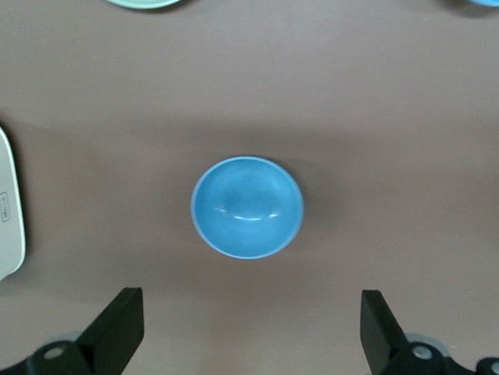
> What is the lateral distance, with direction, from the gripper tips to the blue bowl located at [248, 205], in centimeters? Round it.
3 centimeters to the left
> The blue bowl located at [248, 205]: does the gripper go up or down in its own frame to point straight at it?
down
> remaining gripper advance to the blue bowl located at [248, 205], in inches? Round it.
13 inches
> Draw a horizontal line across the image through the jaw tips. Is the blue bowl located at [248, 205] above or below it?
above
